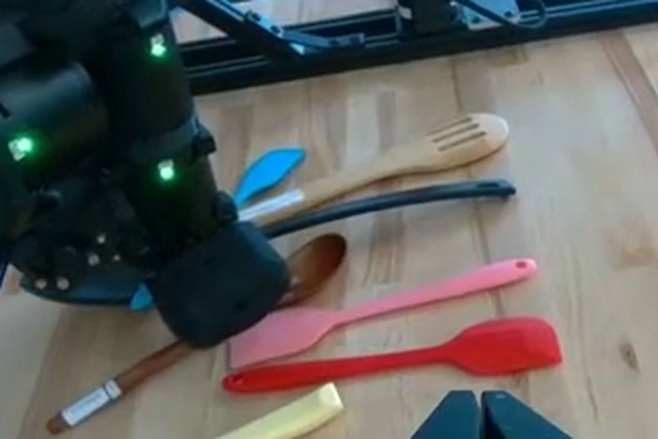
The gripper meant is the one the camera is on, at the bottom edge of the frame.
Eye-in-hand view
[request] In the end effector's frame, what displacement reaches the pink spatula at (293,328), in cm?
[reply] 9.9 centimetres left, then 10.5 centimetres down, then 30.7 centimetres forward
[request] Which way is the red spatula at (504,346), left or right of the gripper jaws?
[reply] Right
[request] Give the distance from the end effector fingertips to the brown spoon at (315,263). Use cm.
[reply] Approx. 36.9 centimetres
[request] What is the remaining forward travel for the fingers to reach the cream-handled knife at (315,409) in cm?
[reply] Approx. 24.4 centimetres
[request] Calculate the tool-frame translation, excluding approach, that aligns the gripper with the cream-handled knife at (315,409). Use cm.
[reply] 7.6 centimetres left, then 13.1 centimetres down
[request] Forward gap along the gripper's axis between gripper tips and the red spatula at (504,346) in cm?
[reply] Approx. 27.5 centimetres
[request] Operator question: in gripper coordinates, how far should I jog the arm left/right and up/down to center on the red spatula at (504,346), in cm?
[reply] 3.6 centimetres right, then 10.4 centimetres down
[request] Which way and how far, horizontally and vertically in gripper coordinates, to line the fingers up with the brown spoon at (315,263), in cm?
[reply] 8.9 centimetres left, then 7.4 centimetres down
